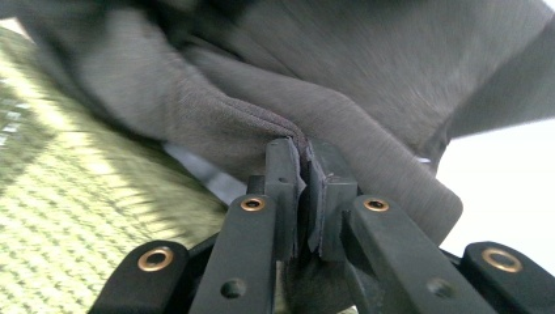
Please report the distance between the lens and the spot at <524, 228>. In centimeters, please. The spot at <524, 228> sits about 16.9 centimeters away.
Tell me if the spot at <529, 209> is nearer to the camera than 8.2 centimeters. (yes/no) no
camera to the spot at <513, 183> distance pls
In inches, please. 6.9 inches from the camera.
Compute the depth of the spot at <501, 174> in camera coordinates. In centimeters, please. Approximately 17.8 centimeters.
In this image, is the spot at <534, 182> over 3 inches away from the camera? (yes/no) yes
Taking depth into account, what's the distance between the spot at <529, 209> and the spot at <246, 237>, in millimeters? Roughly 193 millimeters.
